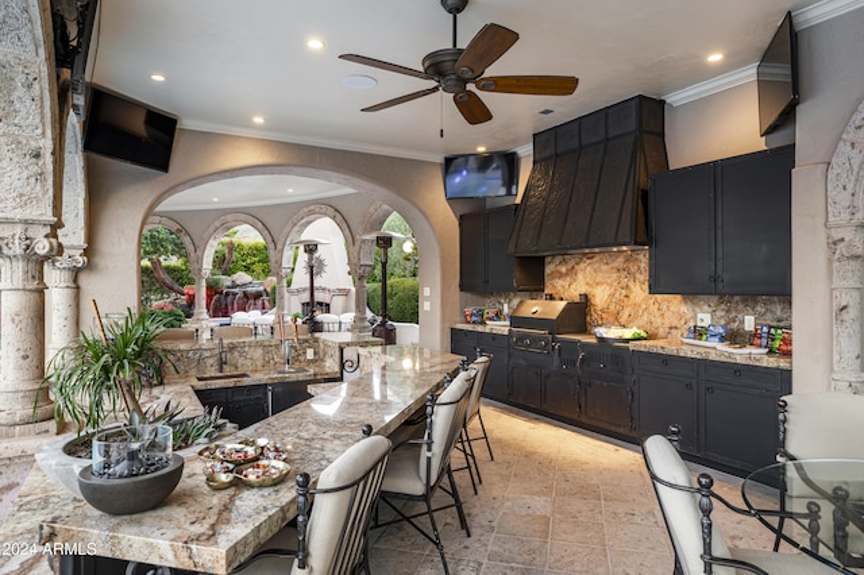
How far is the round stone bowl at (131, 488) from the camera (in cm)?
138.0
